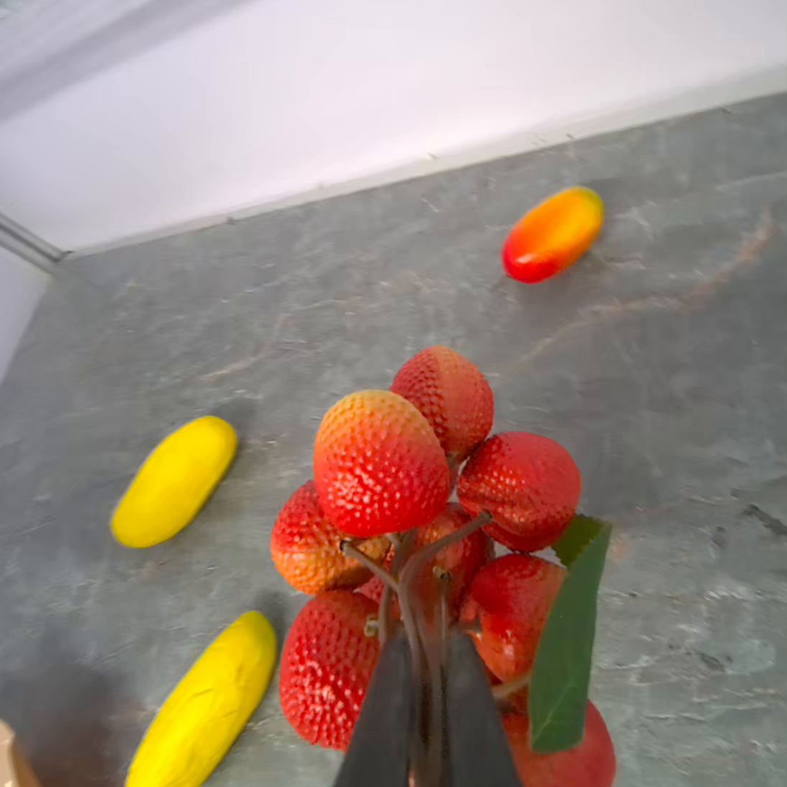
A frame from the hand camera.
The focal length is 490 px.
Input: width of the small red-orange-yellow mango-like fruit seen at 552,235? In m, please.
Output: 0.045 meters.
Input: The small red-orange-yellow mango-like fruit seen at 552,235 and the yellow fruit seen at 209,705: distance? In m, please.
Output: 0.358 meters.
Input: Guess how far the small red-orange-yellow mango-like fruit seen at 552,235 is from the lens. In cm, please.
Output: 32.8 centimeters.
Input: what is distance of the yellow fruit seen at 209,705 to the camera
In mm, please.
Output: 303 millimeters.
